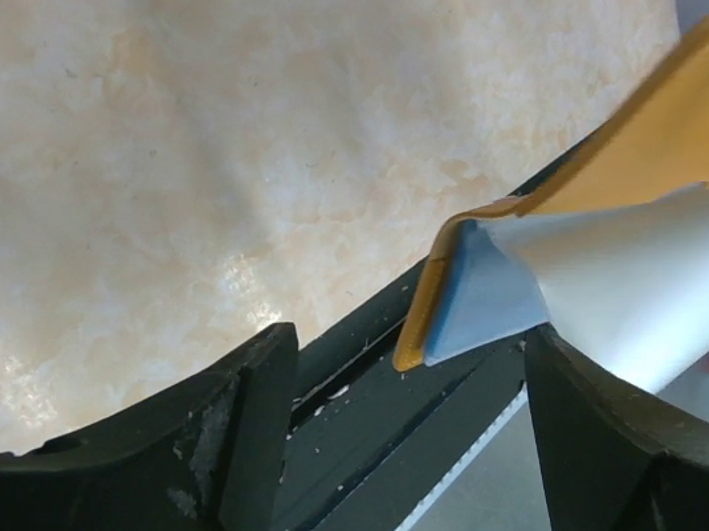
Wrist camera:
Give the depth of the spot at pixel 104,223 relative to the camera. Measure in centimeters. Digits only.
27.3
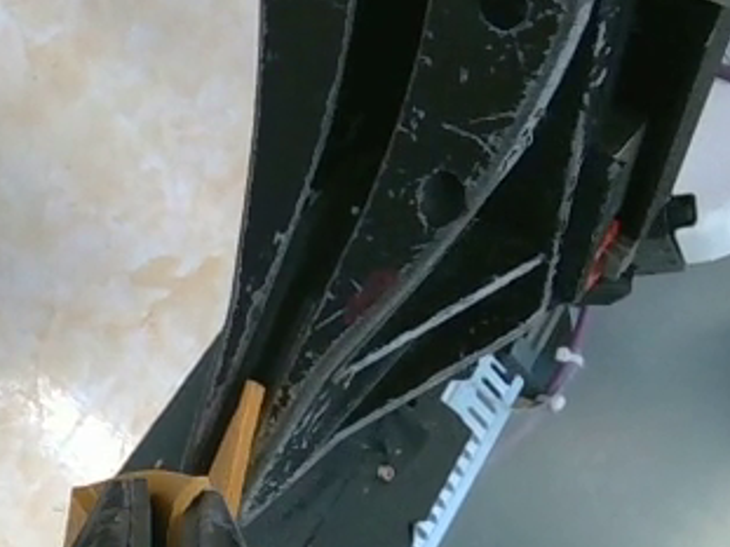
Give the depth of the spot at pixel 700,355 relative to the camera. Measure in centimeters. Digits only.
71.2
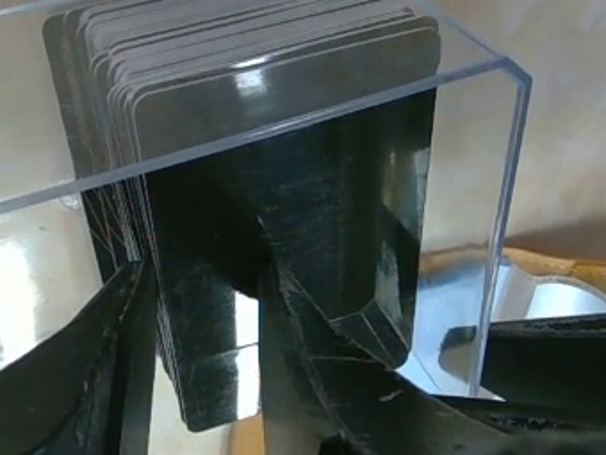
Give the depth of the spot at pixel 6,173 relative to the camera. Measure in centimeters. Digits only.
16.0
